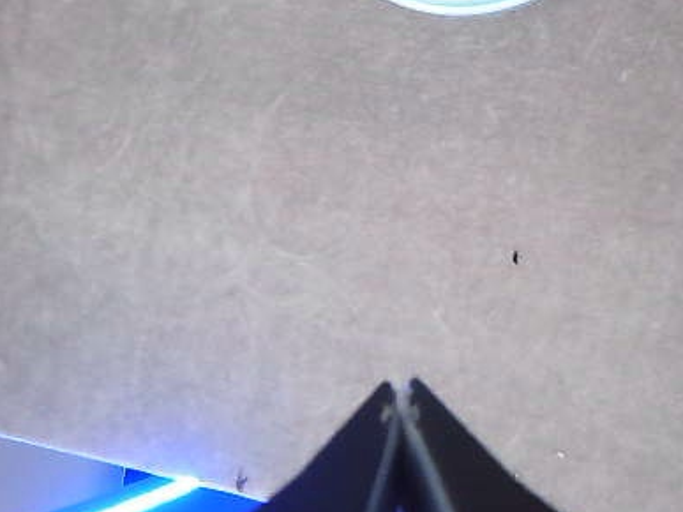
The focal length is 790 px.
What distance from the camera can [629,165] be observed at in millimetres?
326

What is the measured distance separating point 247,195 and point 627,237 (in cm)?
17.1

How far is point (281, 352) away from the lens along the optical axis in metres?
0.370

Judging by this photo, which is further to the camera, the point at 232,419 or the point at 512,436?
the point at 232,419

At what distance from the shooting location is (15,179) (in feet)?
1.322

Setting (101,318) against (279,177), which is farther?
(101,318)

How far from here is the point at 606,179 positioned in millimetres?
329

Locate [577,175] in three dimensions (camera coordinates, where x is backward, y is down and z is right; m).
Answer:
(-0.332, -0.034, 0.101)

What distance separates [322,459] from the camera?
0.101m

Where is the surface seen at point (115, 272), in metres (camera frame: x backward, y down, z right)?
(-0.390, 0.008, -0.107)

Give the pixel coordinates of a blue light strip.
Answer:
(126, 505)

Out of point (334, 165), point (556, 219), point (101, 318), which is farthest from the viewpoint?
point (101, 318)

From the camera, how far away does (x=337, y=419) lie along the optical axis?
0.363 meters

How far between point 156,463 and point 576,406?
0.649 feet

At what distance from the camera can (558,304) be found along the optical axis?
33.6cm

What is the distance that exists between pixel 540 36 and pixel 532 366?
14.2 cm

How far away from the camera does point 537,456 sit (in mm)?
340

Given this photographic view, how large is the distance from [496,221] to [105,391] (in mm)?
204
